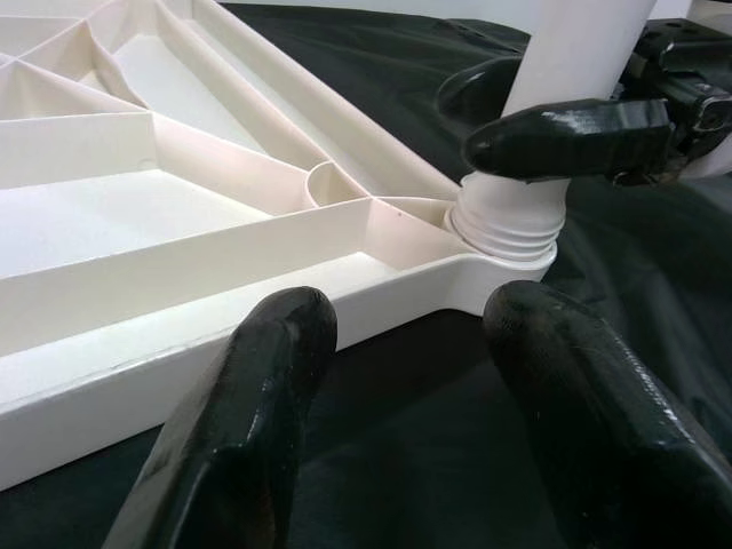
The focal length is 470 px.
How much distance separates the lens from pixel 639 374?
60mm

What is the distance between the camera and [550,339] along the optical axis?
0.070 meters

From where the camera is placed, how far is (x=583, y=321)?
0.231ft

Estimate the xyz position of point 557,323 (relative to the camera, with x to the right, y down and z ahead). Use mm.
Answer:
(29, 8, 71)

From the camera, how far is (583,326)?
0.227ft

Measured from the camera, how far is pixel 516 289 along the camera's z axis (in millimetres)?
88

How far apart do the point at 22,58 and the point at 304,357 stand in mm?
159

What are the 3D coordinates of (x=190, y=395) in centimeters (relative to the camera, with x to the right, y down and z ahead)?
(-2.5, 1.7, 6.5)

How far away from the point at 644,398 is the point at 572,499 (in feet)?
0.058

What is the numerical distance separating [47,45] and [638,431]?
213mm

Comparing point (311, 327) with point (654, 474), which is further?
point (311, 327)

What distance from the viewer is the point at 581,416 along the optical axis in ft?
0.201

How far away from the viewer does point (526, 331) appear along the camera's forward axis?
7.7 centimetres

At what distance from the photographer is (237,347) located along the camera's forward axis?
0.067m

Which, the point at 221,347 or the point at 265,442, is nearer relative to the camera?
the point at 265,442

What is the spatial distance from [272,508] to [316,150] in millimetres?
116

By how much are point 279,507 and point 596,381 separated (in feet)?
0.149

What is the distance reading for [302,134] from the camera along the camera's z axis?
0.158 meters

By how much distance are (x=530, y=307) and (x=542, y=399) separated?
0.051 ft

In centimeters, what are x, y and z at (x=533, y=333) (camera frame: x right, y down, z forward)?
(2.6, 1.0, 7.5)
